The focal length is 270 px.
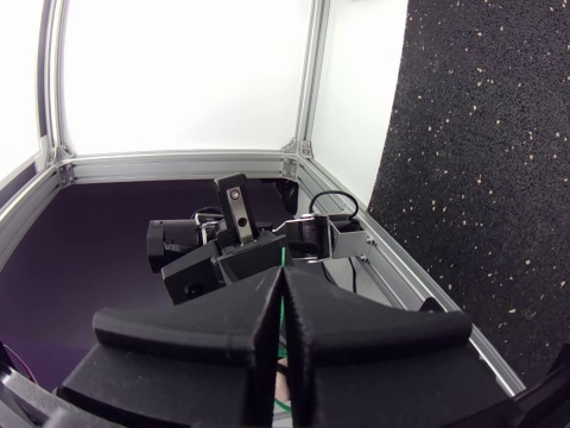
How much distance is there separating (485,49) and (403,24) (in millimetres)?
191

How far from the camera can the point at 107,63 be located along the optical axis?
0.519 m

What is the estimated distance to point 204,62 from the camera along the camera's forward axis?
0.611 metres

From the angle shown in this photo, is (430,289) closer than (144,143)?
Yes

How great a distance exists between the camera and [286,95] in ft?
2.381

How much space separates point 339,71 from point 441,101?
34.6 cm

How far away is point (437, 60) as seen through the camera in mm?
293

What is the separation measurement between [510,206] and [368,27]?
441 mm

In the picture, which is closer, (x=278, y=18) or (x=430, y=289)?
(x=430, y=289)

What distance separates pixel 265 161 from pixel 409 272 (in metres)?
0.539

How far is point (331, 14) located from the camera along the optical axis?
573mm

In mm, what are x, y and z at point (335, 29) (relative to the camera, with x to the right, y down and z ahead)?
(130, -471, 566)

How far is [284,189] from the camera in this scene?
95.4 centimetres

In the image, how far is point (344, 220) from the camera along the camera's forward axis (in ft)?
1.623

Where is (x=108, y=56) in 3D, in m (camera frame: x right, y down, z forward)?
(-0.469, -0.409, 0.510)

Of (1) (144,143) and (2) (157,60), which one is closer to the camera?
(2) (157,60)

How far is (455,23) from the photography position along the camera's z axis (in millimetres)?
242

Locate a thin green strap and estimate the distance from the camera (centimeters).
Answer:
(283, 253), 17.5 centimeters
